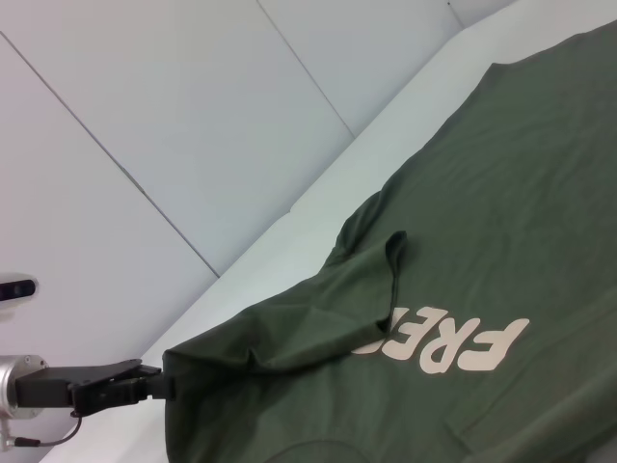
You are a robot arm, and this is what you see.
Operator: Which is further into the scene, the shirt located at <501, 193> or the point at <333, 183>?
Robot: The point at <333, 183>.
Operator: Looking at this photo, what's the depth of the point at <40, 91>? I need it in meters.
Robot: 0.854 meters.
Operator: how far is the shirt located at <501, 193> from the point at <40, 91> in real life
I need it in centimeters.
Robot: 67.4 centimeters.
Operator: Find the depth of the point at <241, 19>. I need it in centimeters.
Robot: 103.1 centimeters.
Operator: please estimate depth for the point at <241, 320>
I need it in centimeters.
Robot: 55.5 centimeters.
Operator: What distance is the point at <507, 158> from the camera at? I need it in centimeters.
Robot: 58.9 centimeters.
